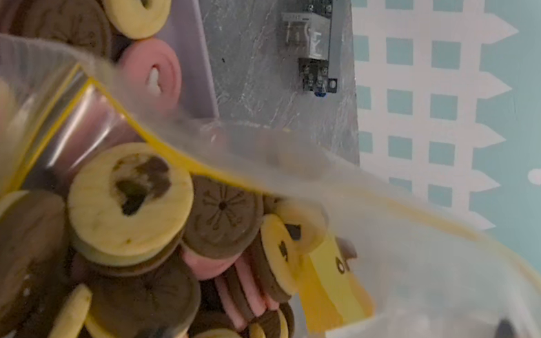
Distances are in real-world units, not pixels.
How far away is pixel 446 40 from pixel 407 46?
0.137 ft

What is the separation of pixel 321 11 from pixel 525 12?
0.23 m

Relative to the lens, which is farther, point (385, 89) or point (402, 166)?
point (402, 166)

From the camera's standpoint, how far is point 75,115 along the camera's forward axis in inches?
4.95

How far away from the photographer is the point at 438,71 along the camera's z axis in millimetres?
477

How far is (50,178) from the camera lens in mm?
125

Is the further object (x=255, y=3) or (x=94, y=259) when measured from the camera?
(x=255, y=3)

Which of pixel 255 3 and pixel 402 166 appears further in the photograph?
pixel 402 166

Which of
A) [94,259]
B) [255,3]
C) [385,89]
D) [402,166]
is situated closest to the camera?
[94,259]

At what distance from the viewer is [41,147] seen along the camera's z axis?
11.9cm

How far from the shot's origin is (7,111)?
0.357 ft

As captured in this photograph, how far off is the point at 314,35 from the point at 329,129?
0.13 meters

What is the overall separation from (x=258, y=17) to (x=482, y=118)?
0.33m

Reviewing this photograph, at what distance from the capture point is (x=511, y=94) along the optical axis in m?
0.46

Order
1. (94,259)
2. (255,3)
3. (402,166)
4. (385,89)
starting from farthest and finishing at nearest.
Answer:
1. (402,166)
2. (385,89)
3. (255,3)
4. (94,259)

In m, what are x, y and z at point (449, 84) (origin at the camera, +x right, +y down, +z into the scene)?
(0.198, -0.087, 0.480)

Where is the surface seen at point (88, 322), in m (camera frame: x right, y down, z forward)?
(-0.045, 0.035, 0.132)

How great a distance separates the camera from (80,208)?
12.7 centimetres

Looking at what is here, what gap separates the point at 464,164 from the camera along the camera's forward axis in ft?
1.73

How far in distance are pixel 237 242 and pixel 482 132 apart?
1.350 ft

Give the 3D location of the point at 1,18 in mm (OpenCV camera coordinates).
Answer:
(-68, -37, 123)

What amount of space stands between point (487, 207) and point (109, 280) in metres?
0.52

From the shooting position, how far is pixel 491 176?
1.715 feet
